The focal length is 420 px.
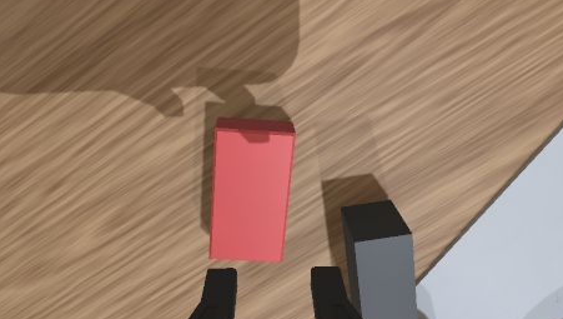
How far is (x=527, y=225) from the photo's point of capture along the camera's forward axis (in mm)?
243

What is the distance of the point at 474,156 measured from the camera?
227mm

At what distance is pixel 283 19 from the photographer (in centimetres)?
19.2

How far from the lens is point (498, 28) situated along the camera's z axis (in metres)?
0.20

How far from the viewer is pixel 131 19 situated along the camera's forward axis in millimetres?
187

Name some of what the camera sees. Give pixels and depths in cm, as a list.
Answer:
- block (250,189): 20.5 cm
